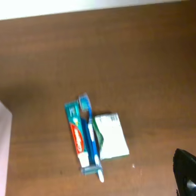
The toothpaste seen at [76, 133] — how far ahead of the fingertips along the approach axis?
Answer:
23.4 cm.
